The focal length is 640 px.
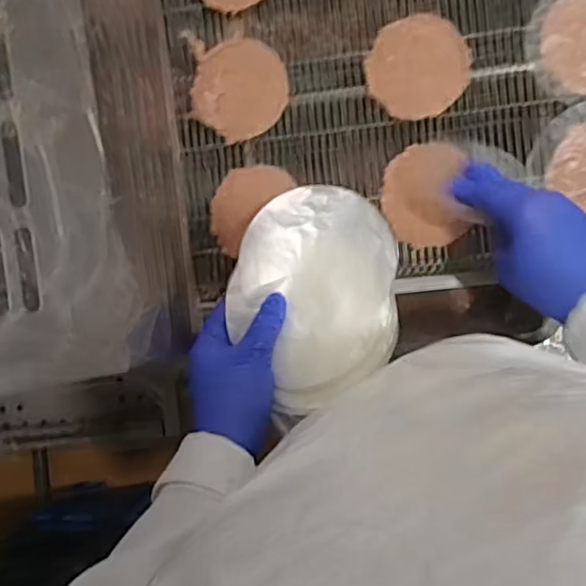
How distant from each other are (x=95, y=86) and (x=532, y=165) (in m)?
0.362

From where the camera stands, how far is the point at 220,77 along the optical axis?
58.7cm

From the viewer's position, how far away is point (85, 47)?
410 millimetres

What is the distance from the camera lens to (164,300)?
479 millimetres

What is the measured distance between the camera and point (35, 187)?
376 mm

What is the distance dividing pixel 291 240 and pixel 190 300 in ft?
0.321

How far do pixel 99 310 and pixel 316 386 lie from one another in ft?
0.567

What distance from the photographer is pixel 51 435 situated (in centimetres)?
96.7

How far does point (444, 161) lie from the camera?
56.3 centimetres

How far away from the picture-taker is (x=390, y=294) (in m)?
0.485

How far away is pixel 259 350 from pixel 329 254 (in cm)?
9.3

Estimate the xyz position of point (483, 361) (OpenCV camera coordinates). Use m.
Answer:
(0.102, 0.036, 0.342)

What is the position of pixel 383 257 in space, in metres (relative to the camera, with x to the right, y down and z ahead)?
(0.070, -0.027, 0.488)

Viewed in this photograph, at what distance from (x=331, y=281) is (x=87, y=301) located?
0.190m

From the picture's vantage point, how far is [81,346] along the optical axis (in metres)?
0.387

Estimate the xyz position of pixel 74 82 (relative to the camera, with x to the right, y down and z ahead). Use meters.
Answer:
(-0.134, -0.130, 0.402)

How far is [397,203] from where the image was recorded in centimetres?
56.8
